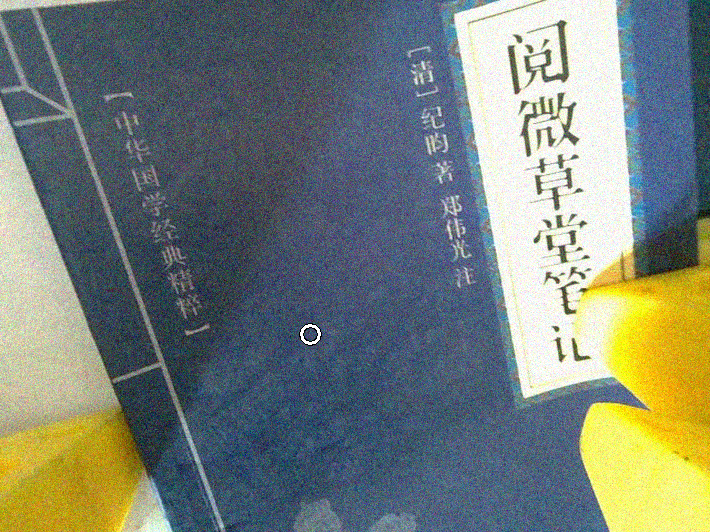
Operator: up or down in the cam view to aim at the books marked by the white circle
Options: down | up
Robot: up
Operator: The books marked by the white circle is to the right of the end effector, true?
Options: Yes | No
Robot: No
